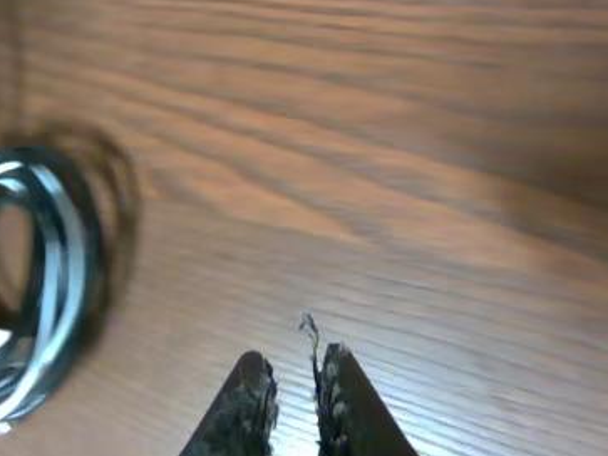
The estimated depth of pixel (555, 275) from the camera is 6.8 inches.
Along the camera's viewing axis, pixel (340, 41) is 8.1 inches out.
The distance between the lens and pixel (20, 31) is 11.0 inches.
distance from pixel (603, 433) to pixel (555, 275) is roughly 1.9 inches
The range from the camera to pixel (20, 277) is 10.4 inches.
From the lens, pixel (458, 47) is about 7.5 inches away.
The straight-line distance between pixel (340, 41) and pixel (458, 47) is 1.7 inches.
